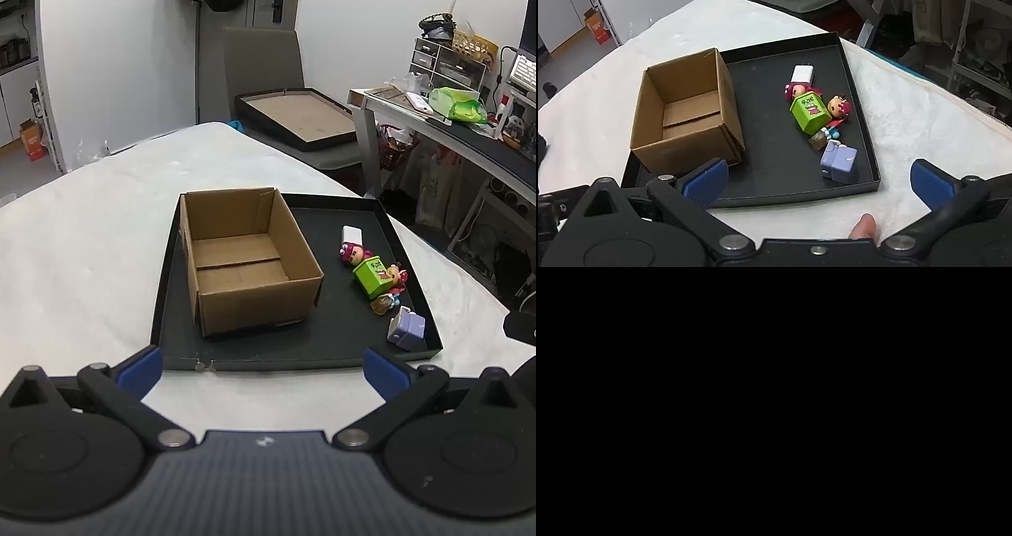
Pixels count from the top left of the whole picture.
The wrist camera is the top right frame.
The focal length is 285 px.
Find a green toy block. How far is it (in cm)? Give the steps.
Position in the image: (811, 112)
Endpoints: (800, 94), (820, 129)
Size in pixels = √((820 − 800)² + (129 − 94)²) = 40 px
Physical size ≈ 6.4 cm
Distance = focal length × physical size / size in pixels = 285 × 6.4 / 40 = 45.6 cm
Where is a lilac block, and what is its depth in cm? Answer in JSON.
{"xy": [840, 160], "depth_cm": 37.3}
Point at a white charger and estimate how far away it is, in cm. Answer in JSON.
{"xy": [803, 74], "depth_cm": 52.9}
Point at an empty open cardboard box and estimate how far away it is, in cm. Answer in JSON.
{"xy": [685, 108], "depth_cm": 51.0}
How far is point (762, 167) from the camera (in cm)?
42.0
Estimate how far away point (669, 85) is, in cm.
49.8
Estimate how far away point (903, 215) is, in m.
0.341
